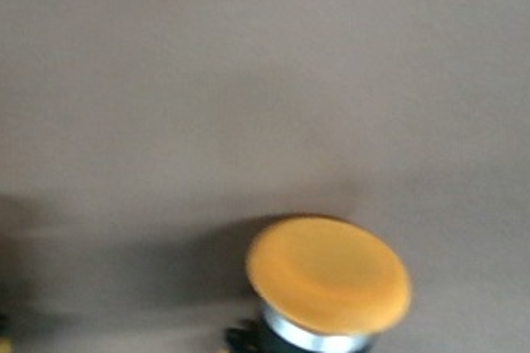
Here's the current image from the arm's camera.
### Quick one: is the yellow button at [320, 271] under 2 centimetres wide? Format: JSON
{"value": false}

